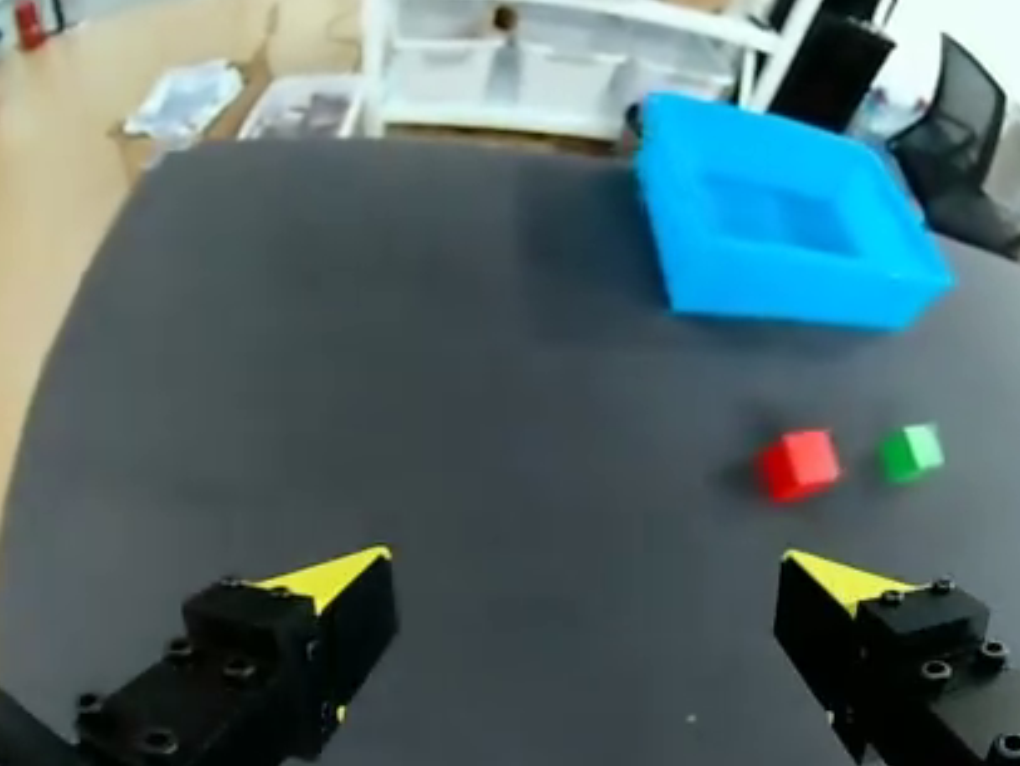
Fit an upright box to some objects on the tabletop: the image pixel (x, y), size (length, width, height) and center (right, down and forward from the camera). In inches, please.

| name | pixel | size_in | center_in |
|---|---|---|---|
| red cube | [800, 465] | [1.4, 1.3, 1.1] | [6.3, 2.0, 10.4] |

